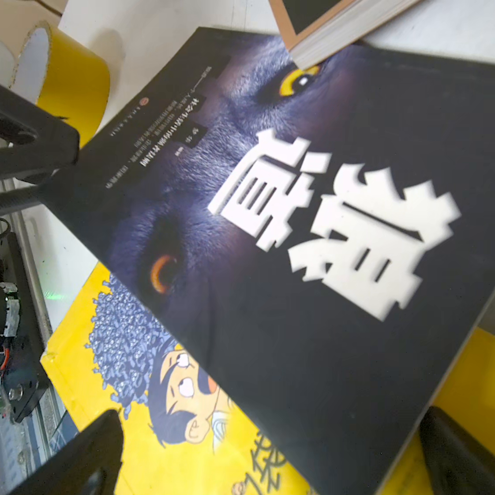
**In the gripper's frame of reference, is the yellow cartoon book located at 206,473 up or down from the jaws' axis, and how much (centimeters)? A rough figure will do. Say it as you would aloud.**
Down four centimetres

**left or right of the gripper, the yellow cartoon book located at 206,473?**
Left

